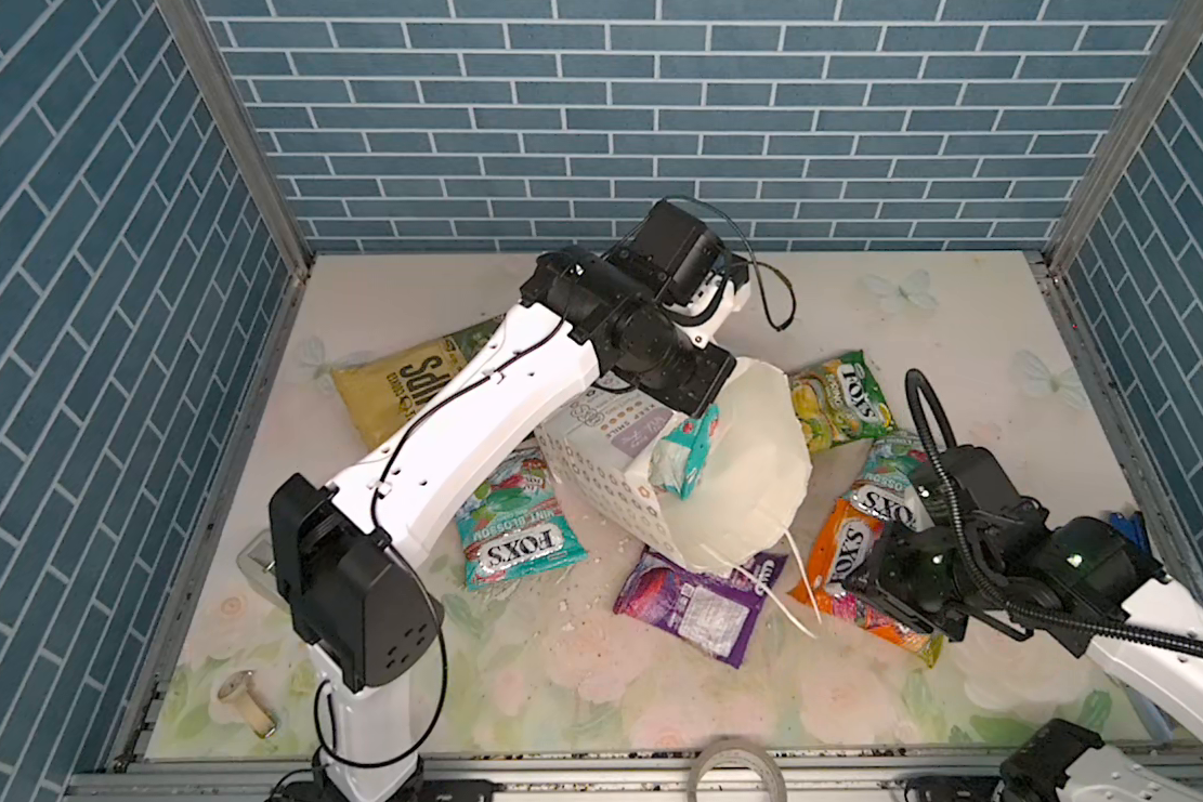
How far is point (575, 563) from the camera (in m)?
0.918
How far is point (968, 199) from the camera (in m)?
1.199
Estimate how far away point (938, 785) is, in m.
0.768
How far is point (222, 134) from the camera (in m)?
1.062
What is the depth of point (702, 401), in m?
0.675
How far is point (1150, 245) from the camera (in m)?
1.062
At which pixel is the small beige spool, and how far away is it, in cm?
(239, 689), 81.2 cm
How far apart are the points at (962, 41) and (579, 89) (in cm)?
48.6
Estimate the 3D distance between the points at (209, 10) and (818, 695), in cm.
104.9
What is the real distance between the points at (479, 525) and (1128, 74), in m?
0.994
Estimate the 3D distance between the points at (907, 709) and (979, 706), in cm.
7.5
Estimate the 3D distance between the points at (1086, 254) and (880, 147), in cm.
38.3
